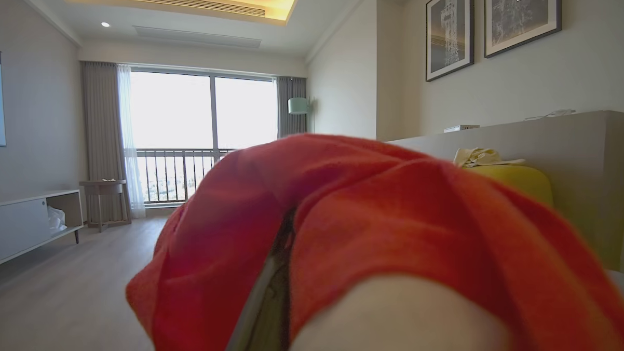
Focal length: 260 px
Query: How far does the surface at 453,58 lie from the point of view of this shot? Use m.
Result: 1.68
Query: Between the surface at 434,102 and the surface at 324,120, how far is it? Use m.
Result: 1.41
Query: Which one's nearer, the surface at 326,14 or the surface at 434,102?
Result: surface at 434,102
